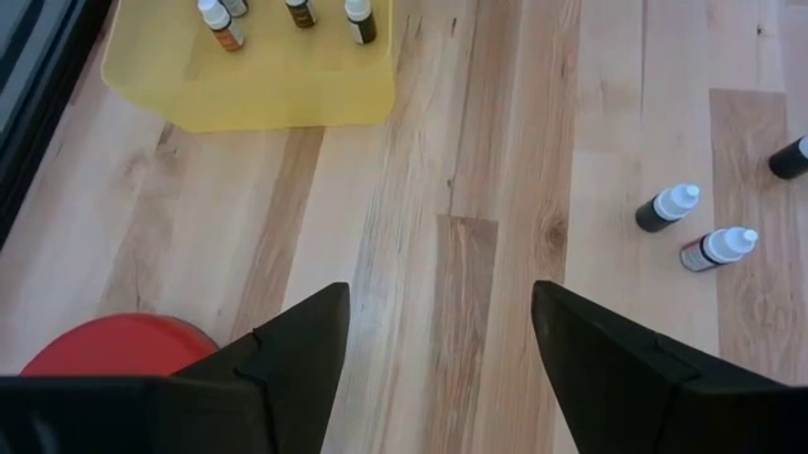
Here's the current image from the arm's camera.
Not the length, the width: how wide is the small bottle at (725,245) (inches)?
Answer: 0.7 inches.
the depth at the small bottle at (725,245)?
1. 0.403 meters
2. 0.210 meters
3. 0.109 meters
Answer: 2
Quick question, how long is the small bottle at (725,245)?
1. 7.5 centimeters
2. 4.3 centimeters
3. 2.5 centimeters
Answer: 2
